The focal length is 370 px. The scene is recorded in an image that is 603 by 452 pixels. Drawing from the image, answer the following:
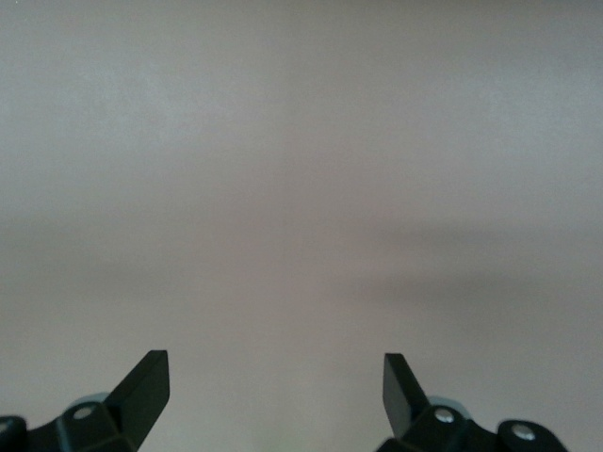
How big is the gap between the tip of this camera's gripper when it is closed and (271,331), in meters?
0.447

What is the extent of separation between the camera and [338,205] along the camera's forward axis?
551 mm

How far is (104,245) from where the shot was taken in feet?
1.865

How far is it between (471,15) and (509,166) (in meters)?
0.216

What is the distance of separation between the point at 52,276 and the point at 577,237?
826 millimetres

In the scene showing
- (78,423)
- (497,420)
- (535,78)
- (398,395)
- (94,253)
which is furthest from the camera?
(497,420)

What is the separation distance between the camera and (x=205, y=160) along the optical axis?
1.777 ft

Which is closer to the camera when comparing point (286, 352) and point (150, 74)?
point (150, 74)

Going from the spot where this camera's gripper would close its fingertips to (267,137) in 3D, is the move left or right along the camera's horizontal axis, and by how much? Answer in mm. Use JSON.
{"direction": "left", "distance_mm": 43}

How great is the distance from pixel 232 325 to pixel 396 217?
1.028 feet

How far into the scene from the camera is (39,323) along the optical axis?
598mm

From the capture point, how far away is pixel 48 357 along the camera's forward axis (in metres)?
0.611

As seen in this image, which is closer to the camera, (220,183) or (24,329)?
(220,183)

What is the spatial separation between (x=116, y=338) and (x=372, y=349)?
424mm

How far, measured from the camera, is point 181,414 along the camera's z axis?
0.628 metres

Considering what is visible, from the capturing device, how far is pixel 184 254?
0.570 metres

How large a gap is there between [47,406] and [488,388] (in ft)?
2.490

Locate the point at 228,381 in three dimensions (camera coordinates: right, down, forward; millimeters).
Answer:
(-128, 262, 615)

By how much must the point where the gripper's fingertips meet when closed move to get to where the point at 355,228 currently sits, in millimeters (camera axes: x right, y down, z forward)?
(90, -58, 392)

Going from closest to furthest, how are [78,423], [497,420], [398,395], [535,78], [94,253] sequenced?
[78,423] → [398,395] → [535,78] → [94,253] → [497,420]

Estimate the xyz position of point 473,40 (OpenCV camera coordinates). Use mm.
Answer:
(234, -260, 499)

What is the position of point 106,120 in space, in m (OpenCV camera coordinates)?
(-0.289, -0.158, 0.530)

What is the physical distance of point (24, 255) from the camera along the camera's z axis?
0.576 metres

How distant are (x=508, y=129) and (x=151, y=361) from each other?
55.8 cm

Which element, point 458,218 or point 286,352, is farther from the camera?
point 286,352

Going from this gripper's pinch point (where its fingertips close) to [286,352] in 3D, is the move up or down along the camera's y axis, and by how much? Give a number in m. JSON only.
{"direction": "down", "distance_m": 0.147}

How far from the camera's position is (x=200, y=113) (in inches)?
20.79
